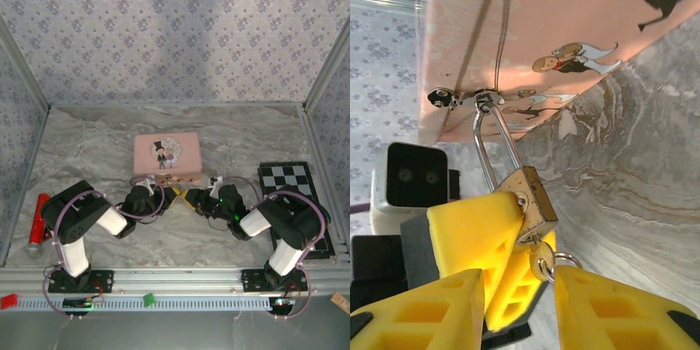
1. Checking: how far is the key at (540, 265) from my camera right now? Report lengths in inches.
4.8 inches.
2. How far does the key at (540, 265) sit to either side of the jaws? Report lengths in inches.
Right: 0.3 inches.
